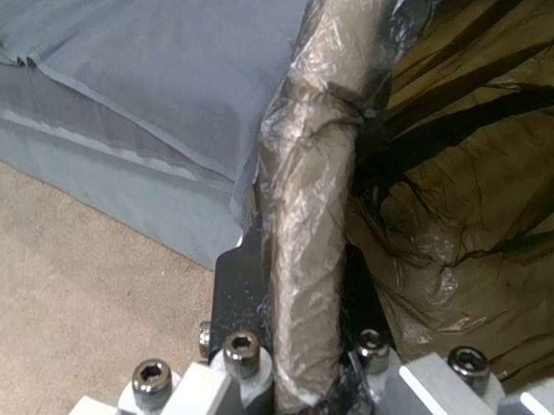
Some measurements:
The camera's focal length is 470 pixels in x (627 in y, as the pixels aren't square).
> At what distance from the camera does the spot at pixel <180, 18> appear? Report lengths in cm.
57.9 centimeters
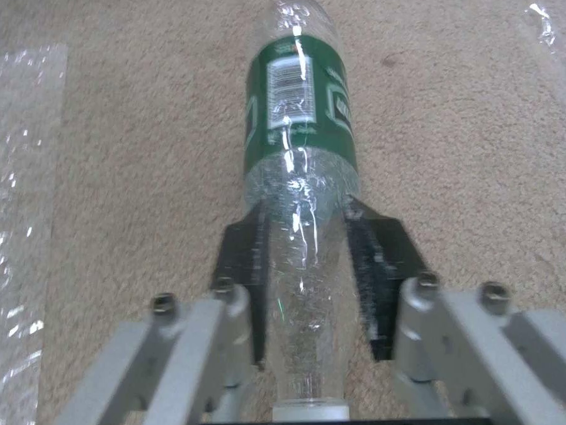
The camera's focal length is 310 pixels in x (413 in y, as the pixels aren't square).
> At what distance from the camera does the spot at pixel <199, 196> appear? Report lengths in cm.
18.9 centimeters
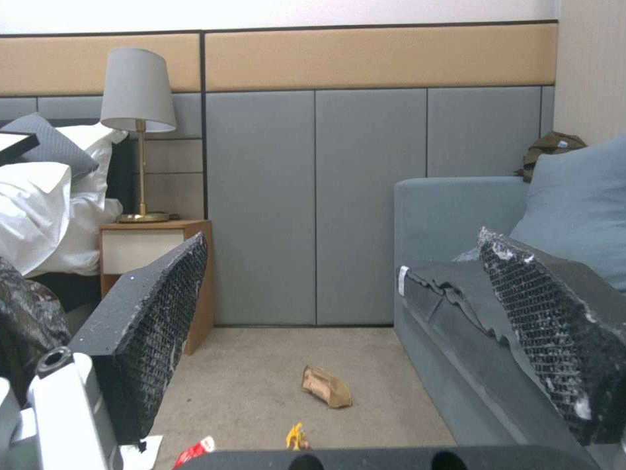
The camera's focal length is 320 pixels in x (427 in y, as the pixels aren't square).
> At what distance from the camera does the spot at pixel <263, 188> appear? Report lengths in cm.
147.8 centimeters
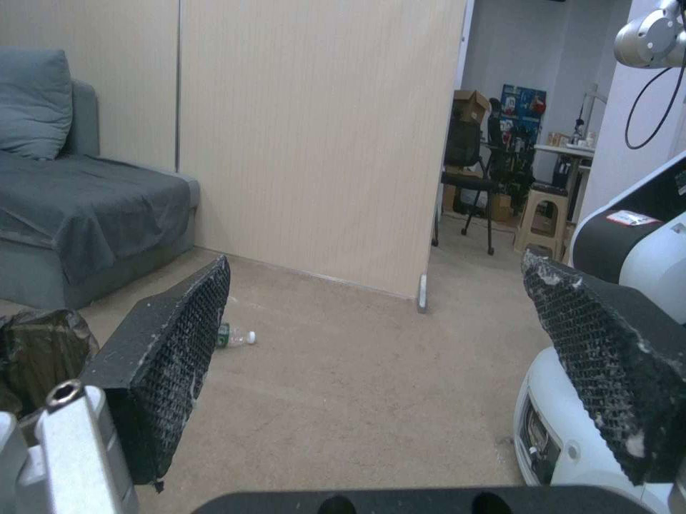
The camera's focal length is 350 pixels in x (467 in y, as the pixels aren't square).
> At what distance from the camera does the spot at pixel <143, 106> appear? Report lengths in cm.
162.0 centimeters
